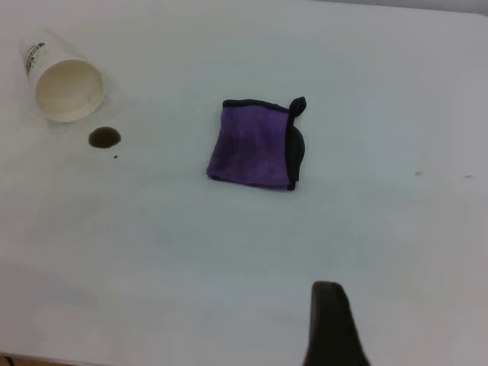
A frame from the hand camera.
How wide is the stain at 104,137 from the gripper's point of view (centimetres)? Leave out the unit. 4.1
